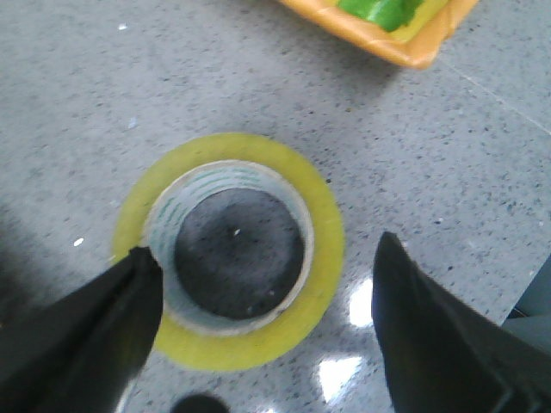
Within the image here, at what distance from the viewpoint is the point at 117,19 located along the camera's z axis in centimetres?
28.5

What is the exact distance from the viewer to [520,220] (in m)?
0.243

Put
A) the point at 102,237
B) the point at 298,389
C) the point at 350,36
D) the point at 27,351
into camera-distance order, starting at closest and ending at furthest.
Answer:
1. the point at 27,351
2. the point at 350,36
3. the point at 298,389
4. the point at 102,237

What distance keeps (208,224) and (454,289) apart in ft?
0.472

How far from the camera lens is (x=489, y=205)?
246mm

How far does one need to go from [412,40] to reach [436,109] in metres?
0.077

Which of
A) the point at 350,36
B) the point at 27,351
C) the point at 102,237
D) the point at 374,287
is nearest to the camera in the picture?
the point at 27,351

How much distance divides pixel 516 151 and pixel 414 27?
4.14 inches

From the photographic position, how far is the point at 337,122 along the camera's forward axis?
261mm

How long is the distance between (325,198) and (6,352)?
15.4cm

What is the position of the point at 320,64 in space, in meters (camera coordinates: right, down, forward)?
(0.028, -0.079, 0.271)

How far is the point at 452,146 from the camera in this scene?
10.03 inches

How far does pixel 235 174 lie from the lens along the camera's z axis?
8.77 inches

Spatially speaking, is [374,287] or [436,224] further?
[436,224]

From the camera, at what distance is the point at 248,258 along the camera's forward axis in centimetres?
24.5

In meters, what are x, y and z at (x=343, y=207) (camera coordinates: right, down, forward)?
(0.040, 0.012, 0.249)

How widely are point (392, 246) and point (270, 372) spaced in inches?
5.99

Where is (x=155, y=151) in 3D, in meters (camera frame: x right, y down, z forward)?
(-0.075, -0.022, 0.262)

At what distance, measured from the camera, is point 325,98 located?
265 mm

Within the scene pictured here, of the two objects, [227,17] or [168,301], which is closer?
[168,301]

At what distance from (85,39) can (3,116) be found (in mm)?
72

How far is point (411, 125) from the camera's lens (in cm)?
25.9

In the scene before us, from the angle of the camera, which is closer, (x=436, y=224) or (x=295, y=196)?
(x=295, y=196)
